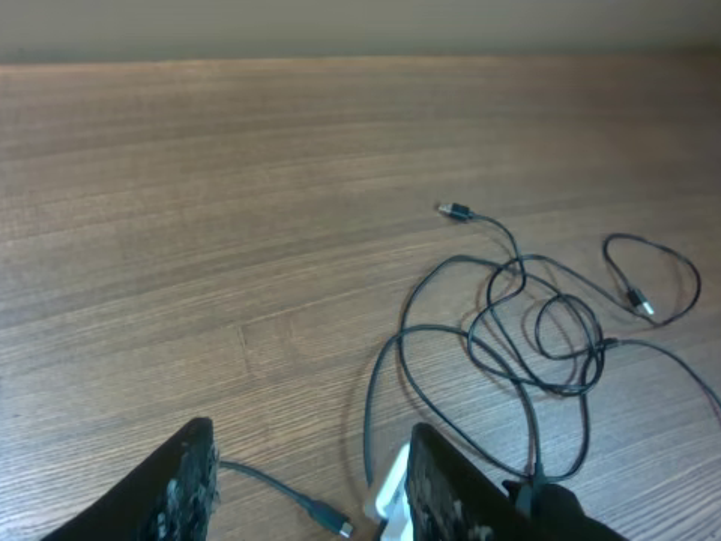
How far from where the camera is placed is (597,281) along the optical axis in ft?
1.708

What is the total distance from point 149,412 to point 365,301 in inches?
7.50

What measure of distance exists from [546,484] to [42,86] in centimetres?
53.2

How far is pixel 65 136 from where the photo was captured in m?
0.389

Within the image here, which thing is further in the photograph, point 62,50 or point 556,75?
point 556,75

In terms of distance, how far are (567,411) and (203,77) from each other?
1.501 ft

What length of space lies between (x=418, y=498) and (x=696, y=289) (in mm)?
599

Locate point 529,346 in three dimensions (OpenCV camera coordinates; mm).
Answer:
(152, 69, 455)

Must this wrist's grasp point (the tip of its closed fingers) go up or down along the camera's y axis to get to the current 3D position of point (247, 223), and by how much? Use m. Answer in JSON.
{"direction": "up", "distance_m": 0.074}

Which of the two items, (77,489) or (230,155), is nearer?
(77,489)

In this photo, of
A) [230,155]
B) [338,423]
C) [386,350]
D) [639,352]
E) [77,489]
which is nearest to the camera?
[77,489]

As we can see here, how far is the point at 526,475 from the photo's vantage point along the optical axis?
397mm

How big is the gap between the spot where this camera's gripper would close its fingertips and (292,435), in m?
0.270

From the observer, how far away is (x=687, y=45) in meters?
0.821

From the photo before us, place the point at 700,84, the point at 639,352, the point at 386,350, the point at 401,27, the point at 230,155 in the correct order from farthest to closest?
the point at 700,84 > the point at 401,27 > the point at 639,352 > the point at 230,155 > the point at 386,350

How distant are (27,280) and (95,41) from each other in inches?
9.43

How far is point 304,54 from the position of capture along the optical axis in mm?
539

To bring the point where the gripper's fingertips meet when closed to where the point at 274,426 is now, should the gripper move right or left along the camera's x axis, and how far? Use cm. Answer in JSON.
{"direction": "left", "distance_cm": 5.3}

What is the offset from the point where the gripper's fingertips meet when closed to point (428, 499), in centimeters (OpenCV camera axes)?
(2.0, 0.3, -1.5)

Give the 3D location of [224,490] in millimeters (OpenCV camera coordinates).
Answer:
(-91, 147, 317)

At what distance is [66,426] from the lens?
0.986ft

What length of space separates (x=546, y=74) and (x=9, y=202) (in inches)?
24.91

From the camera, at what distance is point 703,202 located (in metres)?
0.646

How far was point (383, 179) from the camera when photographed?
48.4 cm

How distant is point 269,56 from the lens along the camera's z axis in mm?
521

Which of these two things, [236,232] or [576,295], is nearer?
[236,232]

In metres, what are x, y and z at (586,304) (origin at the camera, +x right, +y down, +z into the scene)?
(0.222, 0.034, 0.501)
